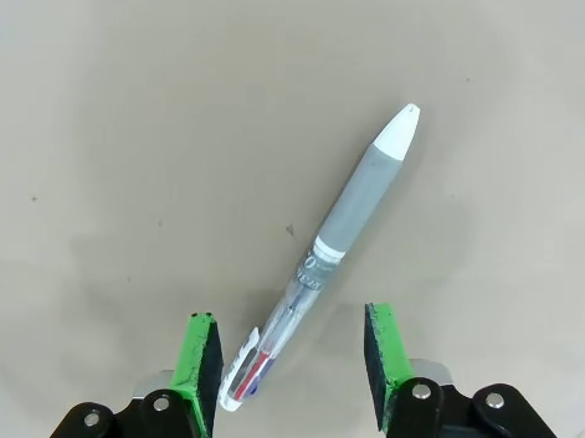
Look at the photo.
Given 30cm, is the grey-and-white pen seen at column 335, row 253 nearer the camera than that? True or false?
true
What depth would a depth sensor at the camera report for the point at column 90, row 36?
11.4cm
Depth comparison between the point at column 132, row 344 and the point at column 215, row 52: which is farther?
the point at column 132, row 344
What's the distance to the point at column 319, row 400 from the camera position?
19.3cm
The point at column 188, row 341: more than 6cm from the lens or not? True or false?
true
